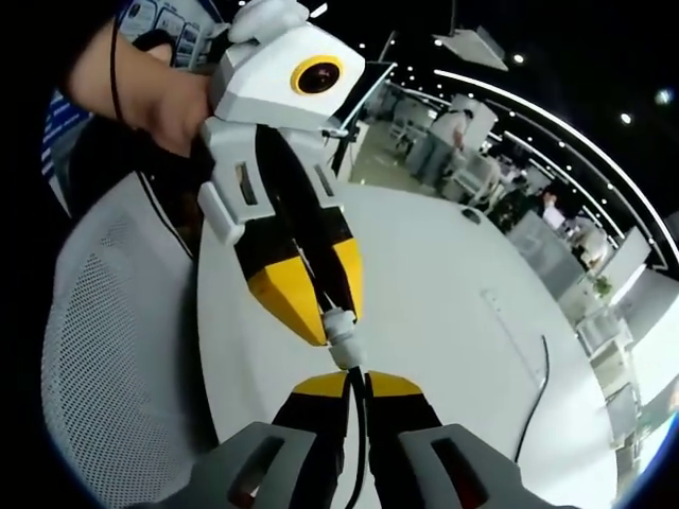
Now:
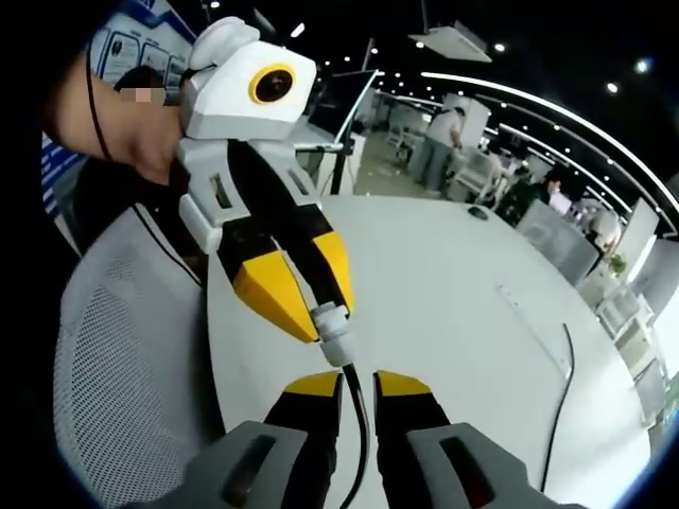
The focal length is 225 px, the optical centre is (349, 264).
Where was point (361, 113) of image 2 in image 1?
[367, 101]
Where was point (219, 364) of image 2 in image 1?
[206, 343]
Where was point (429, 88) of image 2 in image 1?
[439, 86]
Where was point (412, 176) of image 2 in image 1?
[409, 169]
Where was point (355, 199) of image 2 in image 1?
[356, 189]
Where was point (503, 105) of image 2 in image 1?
[511, 114]
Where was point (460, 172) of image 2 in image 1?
[458, 172]
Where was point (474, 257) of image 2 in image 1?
[464, 259]
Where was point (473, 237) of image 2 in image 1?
[465, 239]
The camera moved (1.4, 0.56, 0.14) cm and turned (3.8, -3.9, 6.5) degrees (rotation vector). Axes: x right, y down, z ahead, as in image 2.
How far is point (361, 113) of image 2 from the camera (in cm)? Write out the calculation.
Match in image 1: (367, 101)
Lens distortion: too large to triangulate
Estimated depth ≈ 433.7 cm
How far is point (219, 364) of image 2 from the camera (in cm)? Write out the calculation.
Match in image 1: (206, 343)
Lens distortion: too large to triangulate
Estimated depth ≈ 21.5 cm
